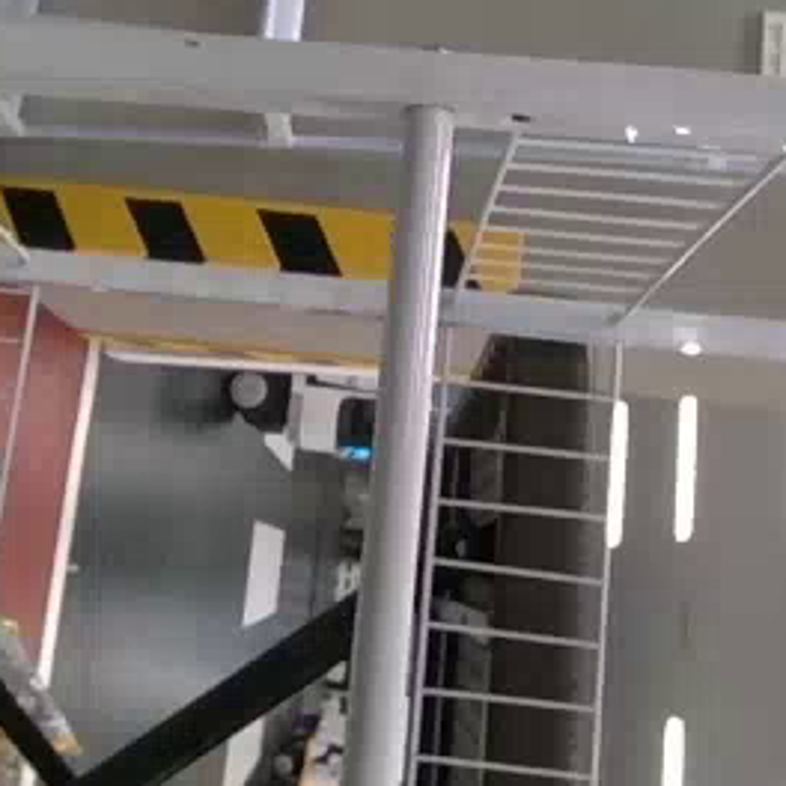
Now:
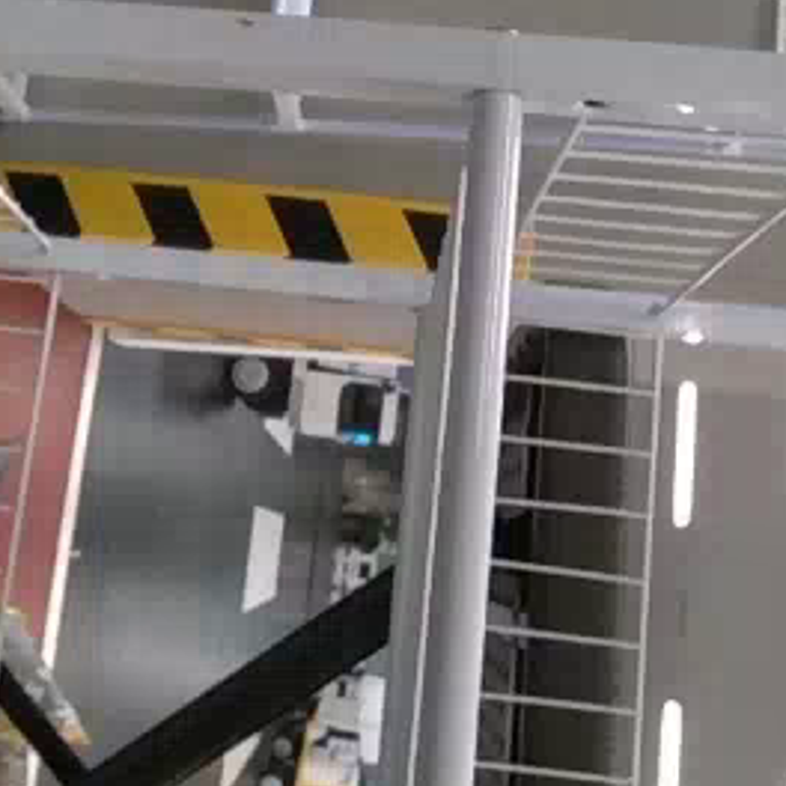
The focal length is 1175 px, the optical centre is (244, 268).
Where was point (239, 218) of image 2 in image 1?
[231, 233]
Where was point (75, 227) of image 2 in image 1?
[68, 242]
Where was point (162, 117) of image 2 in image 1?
[156, 134]
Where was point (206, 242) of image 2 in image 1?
[198, 256]
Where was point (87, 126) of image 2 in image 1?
[83, 143]
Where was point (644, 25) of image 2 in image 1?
[632, 41]
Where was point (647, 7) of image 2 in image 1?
[635, 23]
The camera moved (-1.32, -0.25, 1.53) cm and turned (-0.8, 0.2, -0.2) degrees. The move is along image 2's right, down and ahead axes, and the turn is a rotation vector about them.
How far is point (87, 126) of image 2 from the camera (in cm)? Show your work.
Same point in image 1: (83, 143)
Lens distortion: small
Corrected for the turn = (83, 143) rotated by (0.8, -0.2, 0.2) degrees = (79, 126)
Shift in x = 79 - 87 = -8 px, too small to triangulate
Depth by eye: about 166.9 cm
